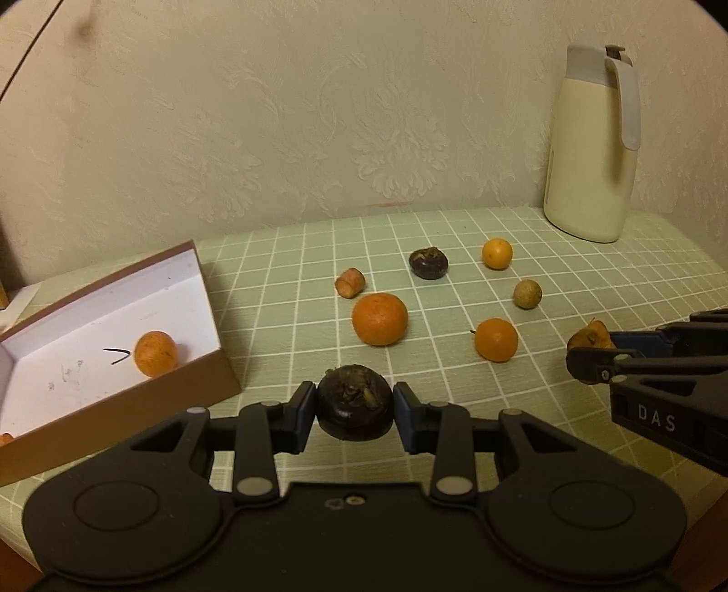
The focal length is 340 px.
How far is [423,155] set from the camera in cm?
43.7

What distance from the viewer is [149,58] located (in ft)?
0.986

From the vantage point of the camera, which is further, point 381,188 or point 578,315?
point 381,188

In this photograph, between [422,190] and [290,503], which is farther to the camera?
[422,190]

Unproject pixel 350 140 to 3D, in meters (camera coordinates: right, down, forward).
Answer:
(-0.010, -0.228, 0.419)

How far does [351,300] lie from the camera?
31.9 cm

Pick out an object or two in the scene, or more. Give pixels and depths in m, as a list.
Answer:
- cream jug (587,150): 0.317 m
- small orange chunk (349,283): 0.310 m
- brown box (137,396): 0.191 m
- dark purple round fruit (354,401): 0.138 m
- tan round fruit (527,294): 0.276 m
- yellow-orange fruit (497,253): 0.325 m

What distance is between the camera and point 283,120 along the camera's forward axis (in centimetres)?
39.4

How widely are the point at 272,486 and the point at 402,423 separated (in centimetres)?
6.8

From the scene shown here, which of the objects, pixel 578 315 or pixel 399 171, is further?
pixel 399 171

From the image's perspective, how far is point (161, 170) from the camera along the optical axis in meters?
0.407

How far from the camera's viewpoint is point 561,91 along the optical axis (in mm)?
322

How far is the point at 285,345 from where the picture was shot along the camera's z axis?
0.911ft

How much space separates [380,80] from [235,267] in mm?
305

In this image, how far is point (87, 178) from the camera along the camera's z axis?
386mm

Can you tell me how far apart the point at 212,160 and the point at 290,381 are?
347mm

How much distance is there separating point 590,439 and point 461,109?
0.426 m

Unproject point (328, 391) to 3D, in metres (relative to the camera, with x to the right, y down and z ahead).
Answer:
(-0.013, 0.036, 0.142)
